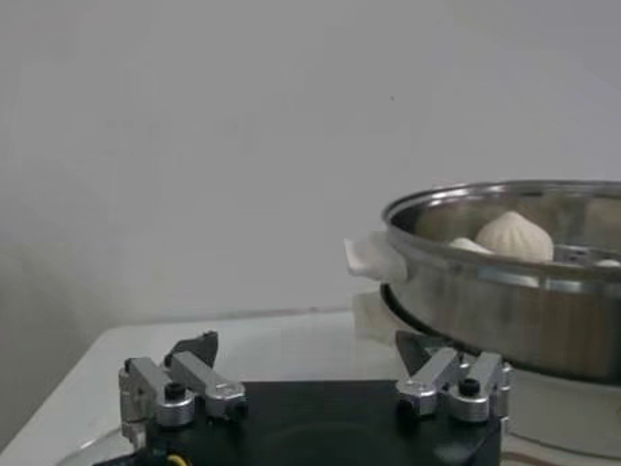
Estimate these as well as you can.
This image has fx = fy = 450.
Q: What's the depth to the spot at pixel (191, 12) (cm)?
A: 62.1 cm.
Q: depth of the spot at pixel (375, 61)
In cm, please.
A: 64.7 cm.
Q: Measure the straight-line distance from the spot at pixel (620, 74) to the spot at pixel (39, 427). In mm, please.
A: 910 mm.
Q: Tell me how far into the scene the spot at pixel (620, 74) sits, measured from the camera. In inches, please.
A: 26.5 in.
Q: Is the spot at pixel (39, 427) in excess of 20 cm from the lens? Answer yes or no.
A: Yes.
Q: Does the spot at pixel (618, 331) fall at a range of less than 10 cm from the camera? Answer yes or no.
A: No.
